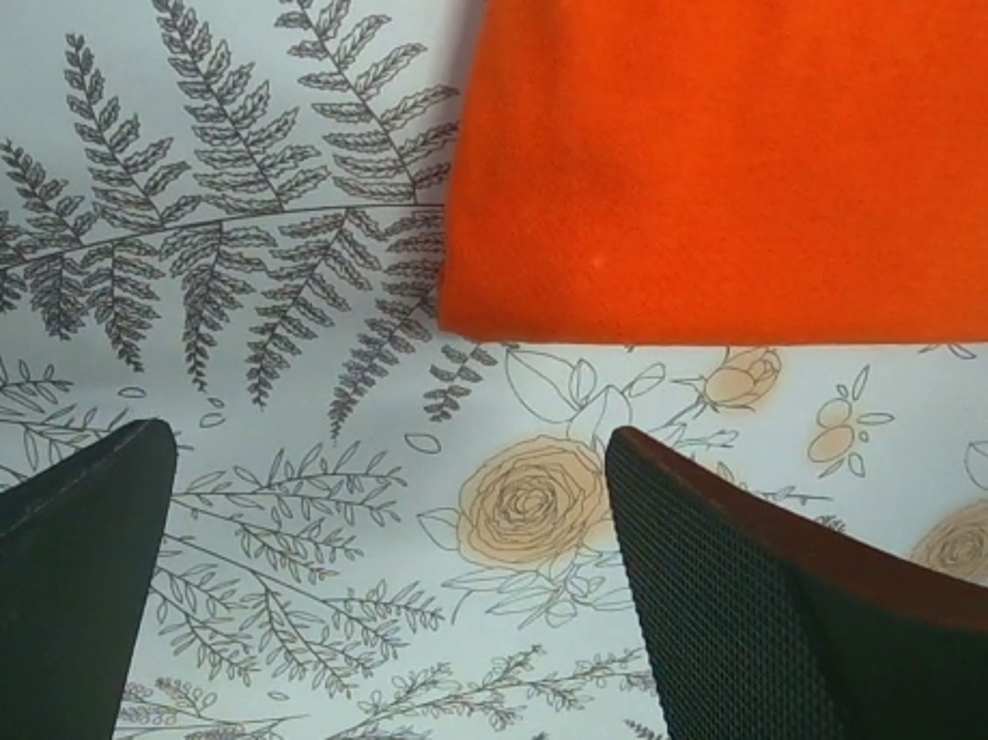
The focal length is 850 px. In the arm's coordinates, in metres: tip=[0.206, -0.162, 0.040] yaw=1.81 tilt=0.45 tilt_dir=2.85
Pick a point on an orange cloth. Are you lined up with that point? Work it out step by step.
Orange cloth: pixel (782, 97)
Going straight down, the gripper lands at: (351, 369)
Gap right in the picture: about 0.074 m
Gap up in the picture: about 0.055 m
Picture right, in the arm's axes = (cos(yaw), sin(yaw)) = (cos(1.81), sin(1.81)) = (-0.237, 0.972)
Picture up, in the arm's axes = (-sin(yaw), cos(yaw)) = (-0.972, -0.237)
Move = gap right * picture right + gap up * picture up = 0.074 * (-0.237, 0.972) + 0.055 * (-0.972, -0.237) = (-0.071, 0.059) m
Target = tip + move = (0.206, -0.162) + (-0.071, 0.059) = (0.135, -0.103) m
Distance to move = sqrt((-0.071)^2 + 0.059^2) = 0.092 m
Lined up (within 0.02 m)? 0.092 >= 0.02, so no
